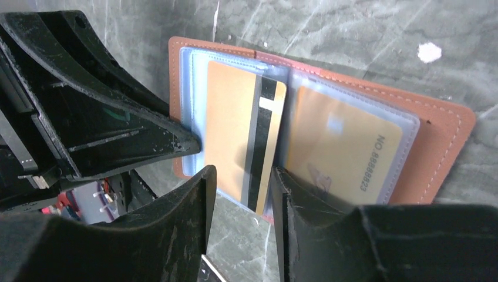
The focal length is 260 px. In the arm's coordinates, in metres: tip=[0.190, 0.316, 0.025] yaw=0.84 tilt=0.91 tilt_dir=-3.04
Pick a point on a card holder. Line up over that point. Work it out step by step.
Card holder: at (447, 118)
Going straight down, the gripper lands at: (251, 168)
Offset right in the picture ≈ 0.087 m
Offset up in the picture ≈ 0.043 m
Picture right, in the arm's axes = (cos(yaw), sin(yaw)) = (cos(0.84), sin(0.84)) = (0.667, 0.745)
Picture up, in the arm's axes = (-sin(yaw), cos(yaw)) = (-0.745, 0.667)
Move = offset right · picture right + offset up · picture up = 0.087 · (0.667, 0.745) + 0.043 · (-0.745, 0.667) = (0.026, 0.093) m
Goal = tip + move = (0.190, 0.316) + (0.026, 0.093) = (0.216, 0.409) m
Length of the move = √(0.026² + 0.093²) = 0.097 m
Lined up before the move (within 0.02 m)? 0.097 ≥ 0.02, so no
